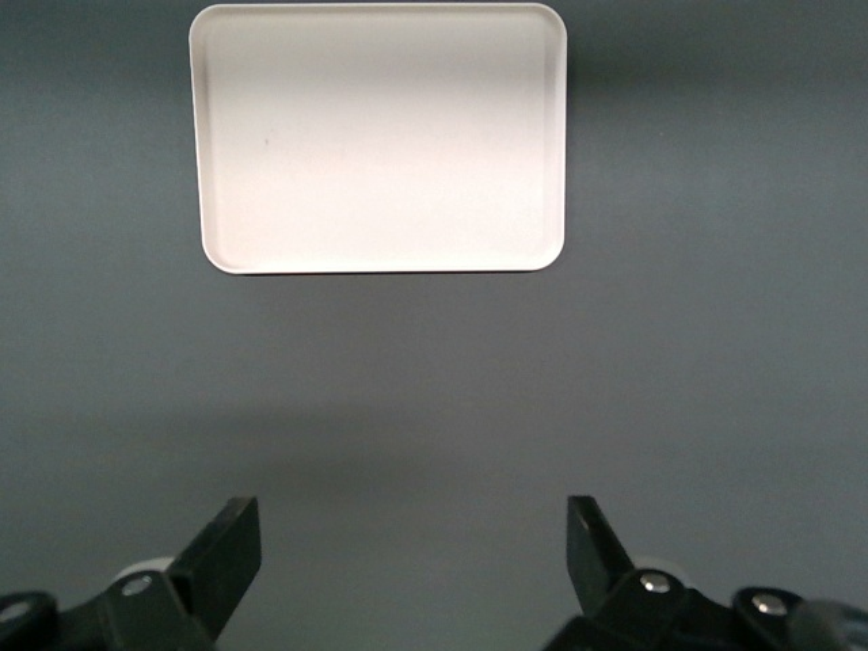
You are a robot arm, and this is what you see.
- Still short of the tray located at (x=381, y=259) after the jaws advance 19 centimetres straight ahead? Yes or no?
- yes
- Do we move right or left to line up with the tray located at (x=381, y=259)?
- left
